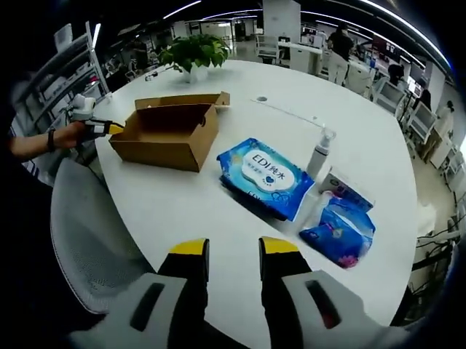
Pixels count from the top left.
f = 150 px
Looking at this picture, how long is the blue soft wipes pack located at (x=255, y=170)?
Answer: 17.2 centimeters
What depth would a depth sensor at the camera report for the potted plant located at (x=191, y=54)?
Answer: 57.2 centimeters
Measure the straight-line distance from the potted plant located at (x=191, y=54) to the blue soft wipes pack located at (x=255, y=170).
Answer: 68.6 centimeters
